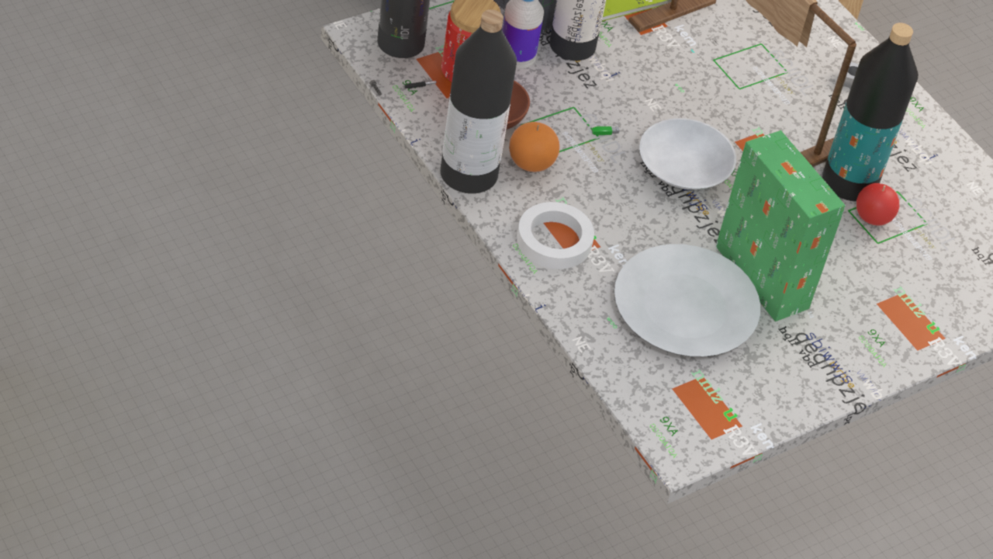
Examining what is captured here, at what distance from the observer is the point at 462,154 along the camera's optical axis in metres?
3.010

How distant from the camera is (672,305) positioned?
116.57 inches

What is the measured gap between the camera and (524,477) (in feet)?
12.360

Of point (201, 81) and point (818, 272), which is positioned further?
point (201, 81)

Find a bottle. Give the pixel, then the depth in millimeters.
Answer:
(872, 116), 3018 millimeters

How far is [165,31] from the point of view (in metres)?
4.440

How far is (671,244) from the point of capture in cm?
301.9

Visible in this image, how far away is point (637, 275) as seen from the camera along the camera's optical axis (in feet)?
9.779

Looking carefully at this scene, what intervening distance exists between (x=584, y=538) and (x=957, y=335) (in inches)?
37.36

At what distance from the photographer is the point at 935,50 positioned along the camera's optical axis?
4690 mm

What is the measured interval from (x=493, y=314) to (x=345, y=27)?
0.907 metres

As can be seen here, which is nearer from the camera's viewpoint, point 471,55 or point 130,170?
point 471,55

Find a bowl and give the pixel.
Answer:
(687,154)

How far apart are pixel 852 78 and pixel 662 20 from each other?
32.1 centimetres

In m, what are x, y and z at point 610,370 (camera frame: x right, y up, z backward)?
(0.159, -0.127, -2.873)

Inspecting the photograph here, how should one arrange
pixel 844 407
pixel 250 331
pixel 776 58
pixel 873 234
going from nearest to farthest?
pixel 844 407
pixel 873 234
pixel 776 58
pixel 250 331

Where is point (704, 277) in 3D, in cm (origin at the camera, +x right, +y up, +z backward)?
(30.3, 0.3, -300.2)

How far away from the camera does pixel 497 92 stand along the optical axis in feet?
9.573

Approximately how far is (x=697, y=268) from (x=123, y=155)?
5.230 ft
